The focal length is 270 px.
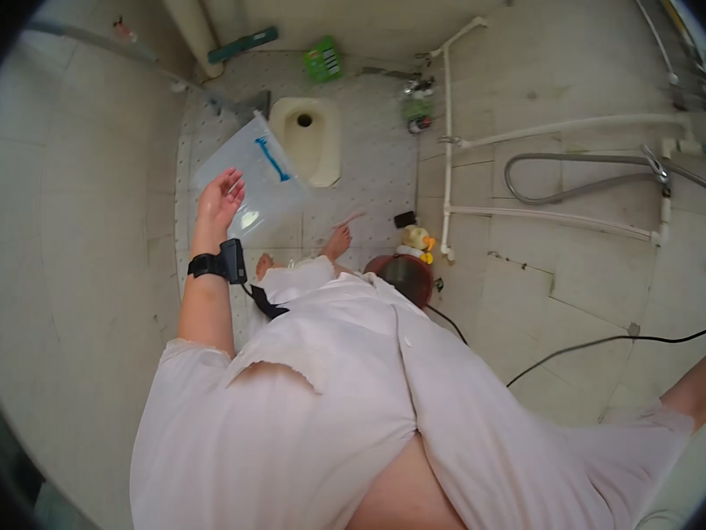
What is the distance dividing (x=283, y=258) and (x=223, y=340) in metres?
1.029

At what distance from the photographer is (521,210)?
70.9 cm

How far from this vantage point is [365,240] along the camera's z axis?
1.400 meters

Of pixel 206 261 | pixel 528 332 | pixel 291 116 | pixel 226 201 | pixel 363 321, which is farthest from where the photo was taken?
pixel 291 116

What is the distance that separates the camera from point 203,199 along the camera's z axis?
42.9 cm

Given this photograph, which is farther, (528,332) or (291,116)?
(291,116)

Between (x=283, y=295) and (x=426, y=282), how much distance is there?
0.948 meters

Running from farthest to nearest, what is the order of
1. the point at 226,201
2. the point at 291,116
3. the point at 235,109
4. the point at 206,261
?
1. the point at 291,116
2. the point at 235,109
3. the point at 226,201
4. the point at 206,261

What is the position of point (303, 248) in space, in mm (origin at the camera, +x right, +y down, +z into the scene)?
(-249, -85, 1344)

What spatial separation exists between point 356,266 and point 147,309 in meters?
1.046

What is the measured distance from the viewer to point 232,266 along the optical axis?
39.3 cm

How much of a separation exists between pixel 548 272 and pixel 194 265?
836mm

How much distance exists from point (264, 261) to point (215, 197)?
88.3 centimetres

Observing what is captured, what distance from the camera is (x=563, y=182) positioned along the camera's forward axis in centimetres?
54.8

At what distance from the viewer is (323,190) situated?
4.301ft

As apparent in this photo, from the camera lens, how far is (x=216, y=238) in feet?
1.388

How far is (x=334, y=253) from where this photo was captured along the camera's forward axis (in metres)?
1.371

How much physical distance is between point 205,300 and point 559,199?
837mm

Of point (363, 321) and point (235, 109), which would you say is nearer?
point (363, 321)

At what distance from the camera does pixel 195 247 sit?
0.409 metres

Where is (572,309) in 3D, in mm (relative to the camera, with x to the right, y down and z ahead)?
(586, 121, 544)

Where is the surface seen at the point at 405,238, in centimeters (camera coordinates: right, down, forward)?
(26.8, -13.4, 136.0)
